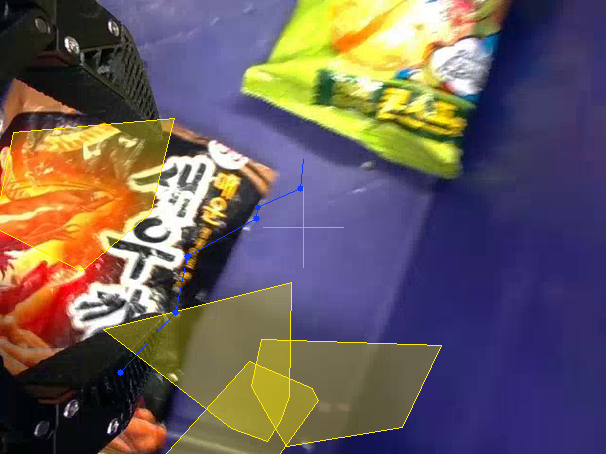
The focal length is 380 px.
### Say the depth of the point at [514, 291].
19.5 cm

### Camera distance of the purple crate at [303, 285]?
28.8 cm

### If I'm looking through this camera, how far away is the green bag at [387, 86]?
25.3 cm

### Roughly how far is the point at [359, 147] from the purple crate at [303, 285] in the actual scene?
11.8 cm

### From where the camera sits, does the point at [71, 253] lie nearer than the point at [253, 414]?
yes

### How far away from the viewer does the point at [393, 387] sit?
25.8 cm

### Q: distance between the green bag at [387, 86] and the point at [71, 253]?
22.4 cm

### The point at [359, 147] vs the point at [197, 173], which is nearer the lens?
the point at [197, 173]

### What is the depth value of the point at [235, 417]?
27.8 cm

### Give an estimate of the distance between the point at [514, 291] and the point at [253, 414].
20.4 cm

